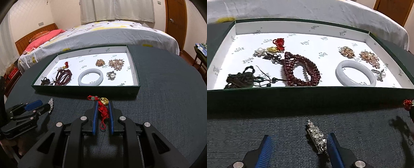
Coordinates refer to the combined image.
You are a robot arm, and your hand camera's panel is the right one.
Operator: distance camera the sparkling crystal hair clip near (316, 136)
[centimeters] Digits only.
Robot: 12.5
Operator: From where this photo was taken, how far away is point (376, 70), in centimeters? Digits only.
Robot: 25.7
Operator: How far off is the green tray near (309, 101) from whoever took this picture, in centimeters? Digits only.
Robot: 14.6
Operator: Estimate the distance from the camera to the bed near (275, 4). [centimeters] Digits only.
Robot: 42.0
Operator: depth from camera for point (413, 104)
[centimeters] Digits only.
Robot: 14.3
